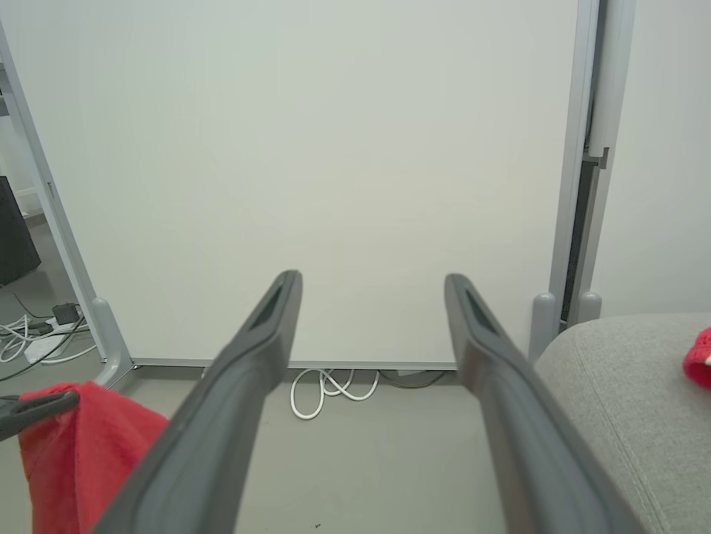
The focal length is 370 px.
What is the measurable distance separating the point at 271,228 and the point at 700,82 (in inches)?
29.09

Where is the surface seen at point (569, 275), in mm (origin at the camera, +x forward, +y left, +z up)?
(667, -408, -16)

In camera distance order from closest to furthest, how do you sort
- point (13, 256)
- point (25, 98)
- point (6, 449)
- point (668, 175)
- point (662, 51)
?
1. point (662, 51)
2. point (668, 175)
3. point (25, 98)
4. point (6, 449)
5. point (13, 256)

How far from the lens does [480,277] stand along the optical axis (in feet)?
2.219

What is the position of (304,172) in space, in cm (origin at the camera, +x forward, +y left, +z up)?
(65.3, 9.3, 16.9)

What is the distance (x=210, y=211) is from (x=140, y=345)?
1.375 ft

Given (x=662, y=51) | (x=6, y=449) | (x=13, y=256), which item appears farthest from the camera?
(x=13, y=256)

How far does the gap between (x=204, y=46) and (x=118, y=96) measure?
0.633ft

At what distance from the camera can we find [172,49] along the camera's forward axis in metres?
0.605

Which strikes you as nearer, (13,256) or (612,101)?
(612,101)

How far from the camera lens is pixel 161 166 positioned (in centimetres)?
69.4

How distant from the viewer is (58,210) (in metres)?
0.777

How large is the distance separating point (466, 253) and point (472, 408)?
33.4 centimetres

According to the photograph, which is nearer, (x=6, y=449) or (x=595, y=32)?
(x=595, y=32)

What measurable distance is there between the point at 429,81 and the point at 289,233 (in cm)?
36.3

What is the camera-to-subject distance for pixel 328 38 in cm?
56.0

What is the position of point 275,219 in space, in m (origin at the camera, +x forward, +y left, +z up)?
(0.699, 0.154, 0.089)

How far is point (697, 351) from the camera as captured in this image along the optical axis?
0.862 ft

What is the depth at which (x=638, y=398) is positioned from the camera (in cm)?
28.9

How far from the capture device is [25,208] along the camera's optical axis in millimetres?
2289

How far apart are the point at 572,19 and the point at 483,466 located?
727 mm

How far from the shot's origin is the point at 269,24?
1.856ft
